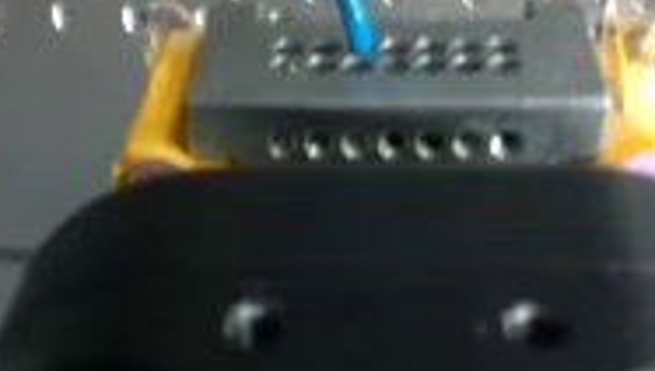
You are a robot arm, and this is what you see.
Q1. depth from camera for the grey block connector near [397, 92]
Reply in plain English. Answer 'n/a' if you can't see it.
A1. Maybe 0.120 meters.

